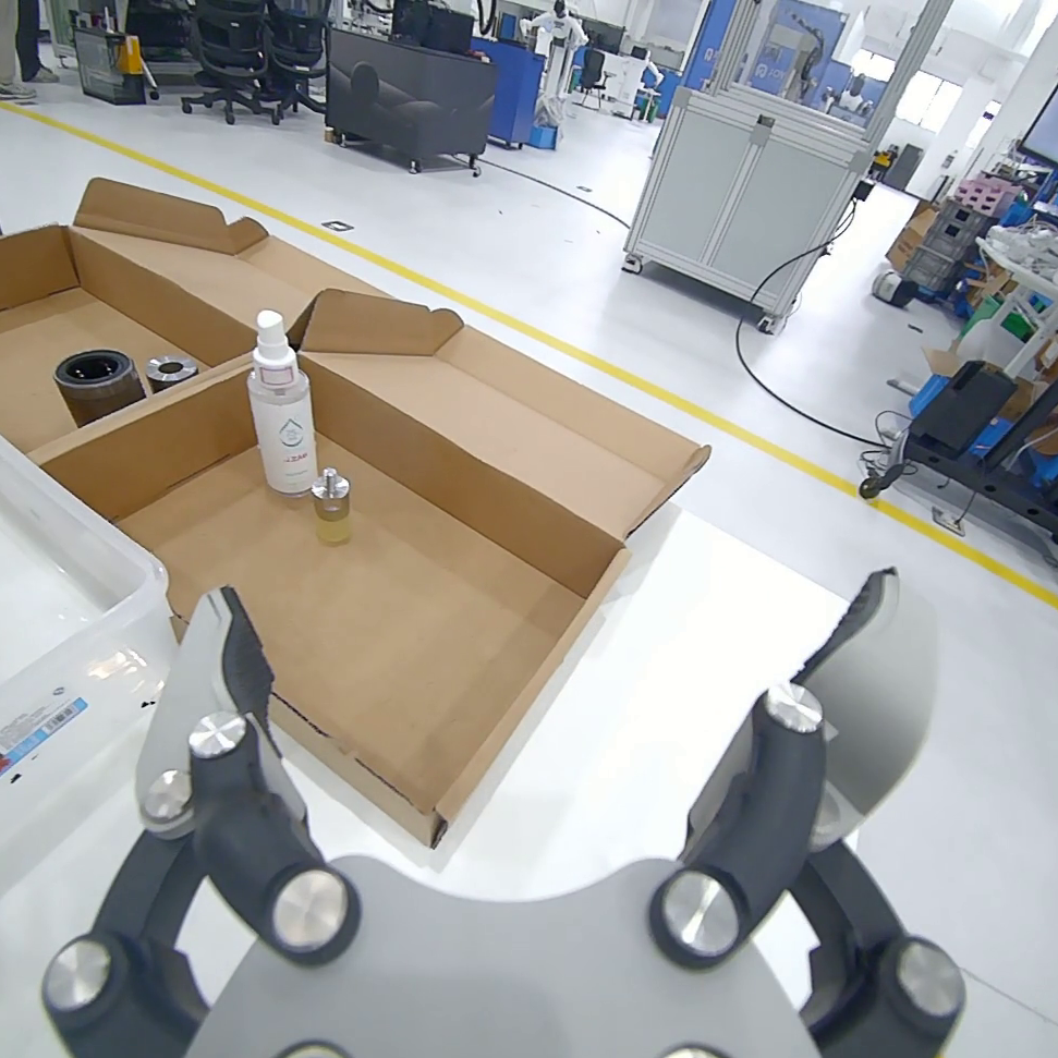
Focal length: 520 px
Q: Does the width of the white bottle exceed 2 in?
A: Nope
